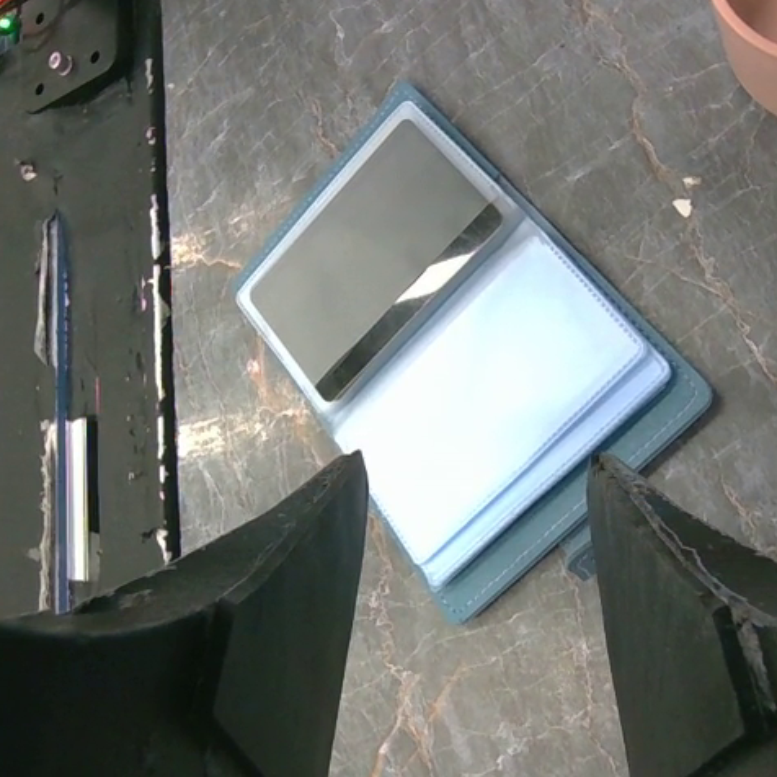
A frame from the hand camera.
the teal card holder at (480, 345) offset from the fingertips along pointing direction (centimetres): 6.5
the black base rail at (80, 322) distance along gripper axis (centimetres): 14.1
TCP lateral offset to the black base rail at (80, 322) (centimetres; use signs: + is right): -18.0
